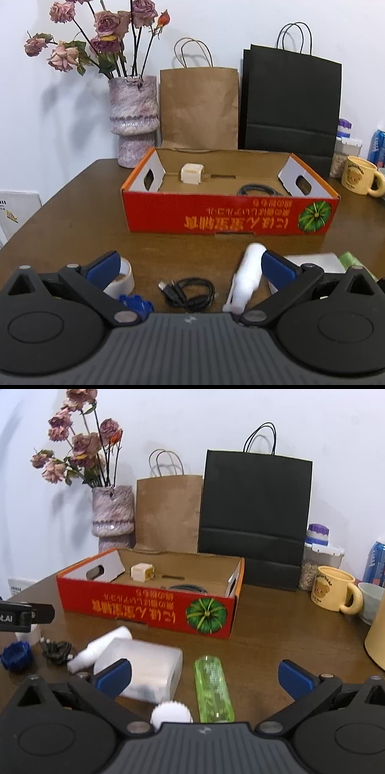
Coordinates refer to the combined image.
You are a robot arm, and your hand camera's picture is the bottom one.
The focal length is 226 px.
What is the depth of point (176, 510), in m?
0.555
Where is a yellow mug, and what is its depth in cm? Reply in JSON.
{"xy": [334, 594], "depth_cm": 42.8}
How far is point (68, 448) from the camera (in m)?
0.574
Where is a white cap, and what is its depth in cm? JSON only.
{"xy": [170, 716], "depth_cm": 18.7}
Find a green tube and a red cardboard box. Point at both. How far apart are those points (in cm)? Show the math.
Green tube: at (213, 687), depth ≈ 21.1 cm
Red cardboard box: at (147, 607), depth ≈ 33.2 cm
Difference across the image ≈ 12.3 cm
Depth difference = 33.2 − 21.1 = 12.1 cm
Total distance = √(difference across the image² + depth difference²) = √(12.3² + 12.1²) = 17.3 cm
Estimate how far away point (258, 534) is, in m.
0.497
